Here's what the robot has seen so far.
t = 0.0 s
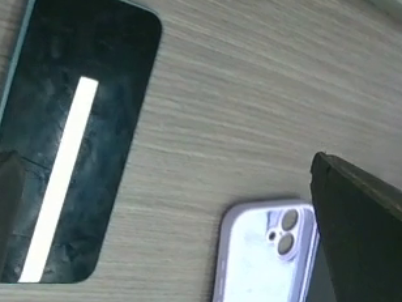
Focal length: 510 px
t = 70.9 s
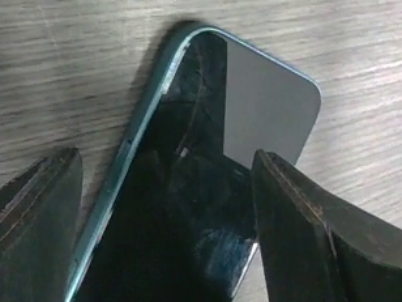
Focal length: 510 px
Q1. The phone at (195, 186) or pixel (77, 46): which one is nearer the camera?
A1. pixel (77, 46)

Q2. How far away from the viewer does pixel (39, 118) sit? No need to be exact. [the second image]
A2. roughly 143 mm

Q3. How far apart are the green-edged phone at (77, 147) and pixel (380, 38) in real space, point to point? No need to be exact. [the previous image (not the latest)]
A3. roughly 233 mm

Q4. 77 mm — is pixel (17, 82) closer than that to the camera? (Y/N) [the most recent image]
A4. N

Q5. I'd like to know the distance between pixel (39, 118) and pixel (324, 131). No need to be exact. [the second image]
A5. roughly 116 mm

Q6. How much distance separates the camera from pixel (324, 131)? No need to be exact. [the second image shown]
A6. roughly 210 mm

